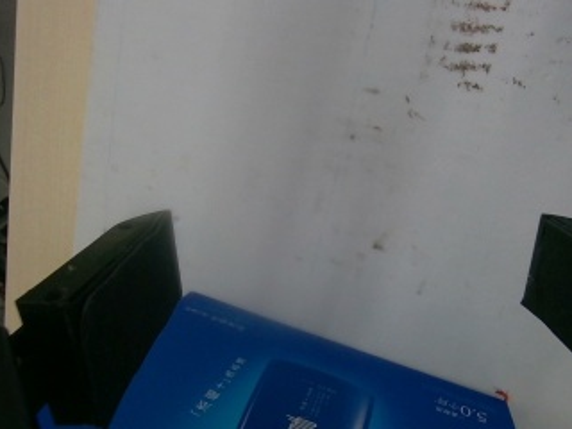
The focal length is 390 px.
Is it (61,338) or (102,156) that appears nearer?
(61,338)

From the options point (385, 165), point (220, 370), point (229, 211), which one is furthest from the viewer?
point (229, 211)

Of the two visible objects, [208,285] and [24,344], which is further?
[208,285]

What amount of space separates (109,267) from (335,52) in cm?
22.0

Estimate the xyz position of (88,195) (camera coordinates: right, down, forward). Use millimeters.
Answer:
(-162, -15, 330)

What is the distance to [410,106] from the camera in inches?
9.50

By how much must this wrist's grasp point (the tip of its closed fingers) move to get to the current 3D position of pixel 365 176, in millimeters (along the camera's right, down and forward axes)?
(36, -33, 145)

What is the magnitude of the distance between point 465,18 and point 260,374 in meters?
0.24

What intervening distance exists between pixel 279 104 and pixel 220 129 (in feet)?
0.16

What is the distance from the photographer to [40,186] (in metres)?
0.36

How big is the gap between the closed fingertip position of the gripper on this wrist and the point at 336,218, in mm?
157

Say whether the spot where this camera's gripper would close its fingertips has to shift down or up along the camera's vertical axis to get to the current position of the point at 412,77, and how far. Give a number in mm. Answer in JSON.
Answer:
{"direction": "up", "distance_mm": 93}

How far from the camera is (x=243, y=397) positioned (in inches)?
8.28

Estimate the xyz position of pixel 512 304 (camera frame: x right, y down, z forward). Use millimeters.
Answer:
(149, 60, 244)

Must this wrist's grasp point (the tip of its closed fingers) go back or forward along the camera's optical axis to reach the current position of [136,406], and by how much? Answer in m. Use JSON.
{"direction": "forward", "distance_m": 0.080}

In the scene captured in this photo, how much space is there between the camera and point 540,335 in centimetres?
24.2

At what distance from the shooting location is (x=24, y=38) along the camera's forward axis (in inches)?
13.43

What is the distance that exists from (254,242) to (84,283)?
0.737 ft

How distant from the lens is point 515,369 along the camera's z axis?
25.1 cm

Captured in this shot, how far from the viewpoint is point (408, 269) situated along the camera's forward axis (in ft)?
0.85

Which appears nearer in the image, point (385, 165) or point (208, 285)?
point (385, 165)

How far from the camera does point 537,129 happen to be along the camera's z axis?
22.2 cm

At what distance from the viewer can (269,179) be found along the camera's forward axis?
0.28 m

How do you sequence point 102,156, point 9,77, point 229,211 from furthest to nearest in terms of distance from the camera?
point 9,77 > point 102,156 > point 229,211

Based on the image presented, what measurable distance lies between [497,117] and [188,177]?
0.709 feet

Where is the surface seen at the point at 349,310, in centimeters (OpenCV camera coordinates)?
(4.6, 6.9, 27.8)

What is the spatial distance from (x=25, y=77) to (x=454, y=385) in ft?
1.39
